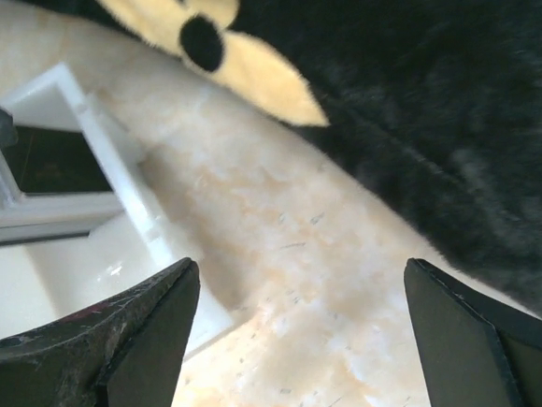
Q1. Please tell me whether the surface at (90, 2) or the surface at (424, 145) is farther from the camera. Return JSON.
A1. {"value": "surface at (90, 2)"}

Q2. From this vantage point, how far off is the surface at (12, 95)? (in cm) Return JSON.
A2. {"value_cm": 25.3}

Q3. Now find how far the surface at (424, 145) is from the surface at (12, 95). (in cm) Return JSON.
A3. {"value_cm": 23.6}

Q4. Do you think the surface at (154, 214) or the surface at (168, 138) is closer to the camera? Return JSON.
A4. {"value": "surface at (154, 214)"}

